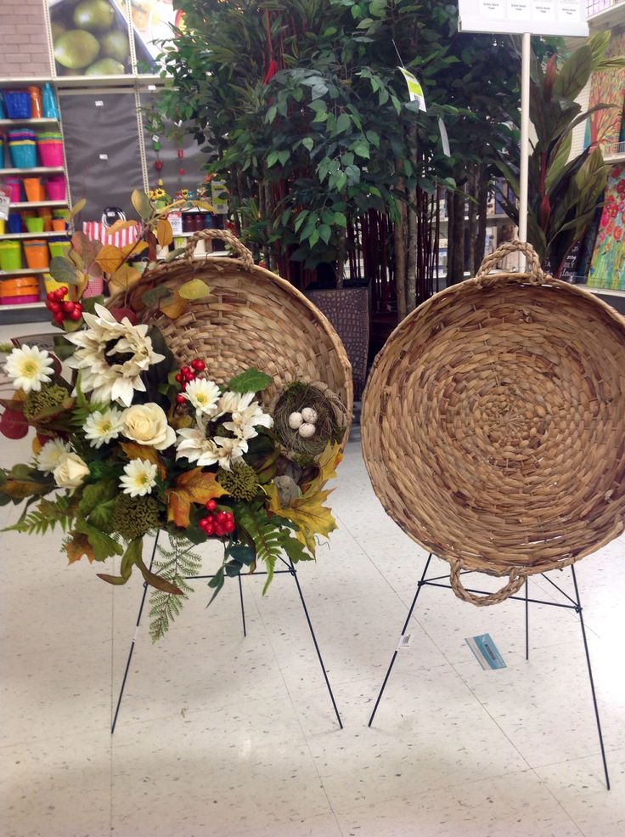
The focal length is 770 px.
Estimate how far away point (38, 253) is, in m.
6.92
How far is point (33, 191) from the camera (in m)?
6.74
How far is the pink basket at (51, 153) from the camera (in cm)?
674.6
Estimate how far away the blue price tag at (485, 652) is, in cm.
176.8
